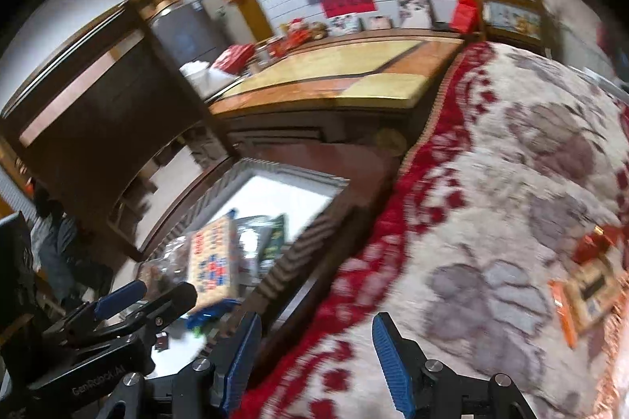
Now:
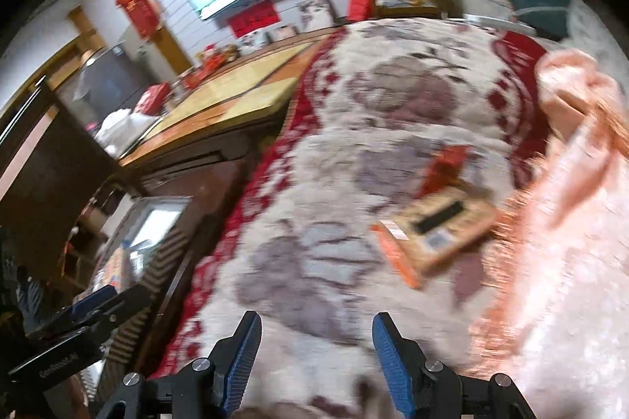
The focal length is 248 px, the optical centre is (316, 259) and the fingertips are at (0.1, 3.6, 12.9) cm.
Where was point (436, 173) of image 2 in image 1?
[594, 245]
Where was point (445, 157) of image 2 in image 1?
[604, 234]
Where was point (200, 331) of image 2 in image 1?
[349, 355]
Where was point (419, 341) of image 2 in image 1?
[573, 394]
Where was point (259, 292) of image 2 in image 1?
[455, 328]
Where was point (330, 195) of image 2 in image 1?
[508, 232]
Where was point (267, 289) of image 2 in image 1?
[466, 328]
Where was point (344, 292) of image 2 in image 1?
[528, 342]
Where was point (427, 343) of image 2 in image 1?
[576, 396]
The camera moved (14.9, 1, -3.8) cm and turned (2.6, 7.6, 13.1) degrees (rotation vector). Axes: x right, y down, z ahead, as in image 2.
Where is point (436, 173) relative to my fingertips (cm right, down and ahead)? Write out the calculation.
Match in image 1: (594, 245)
Lens distortion: too large to triangulate
Depth ≈ 20.6 cm
Right of the camera ≈ 11.4 cm
Down from the camera ≈ -8.2 cm
Offset = (right, down, depth) − fingertips = (11.4, -8.2, 20.6) − (0.1, 3.6, 12.9) = (11.3, -11.8, 7.7) cm
Between the fingers? no
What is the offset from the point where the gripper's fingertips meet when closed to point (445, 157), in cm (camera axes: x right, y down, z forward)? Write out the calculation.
Match in image 1: (604, 234)
Lens distortion: too large to triangulate
Depth ≈ 18.9 cm
Right of the camera ≈ 11.6 cm
Down from the camera ≈ -9.2 cm
Offset = (right, down, depth) − fingertips = (11.6, -9.2, 18.9) − (0.1, 3.6, 12.9) = (11.5, -12.8, 6.0) cm
Between the fingers? no
